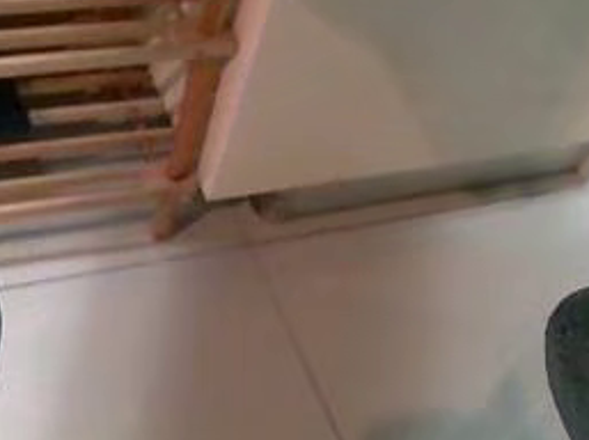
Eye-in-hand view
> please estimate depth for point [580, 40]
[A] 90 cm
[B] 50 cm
[A]
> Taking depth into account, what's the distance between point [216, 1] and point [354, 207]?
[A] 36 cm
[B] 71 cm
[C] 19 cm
[A]
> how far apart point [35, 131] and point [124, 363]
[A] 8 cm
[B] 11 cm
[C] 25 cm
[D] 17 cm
[C]
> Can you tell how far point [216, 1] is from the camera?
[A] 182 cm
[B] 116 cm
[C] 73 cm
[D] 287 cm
[C]
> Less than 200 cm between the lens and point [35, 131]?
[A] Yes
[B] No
[A]
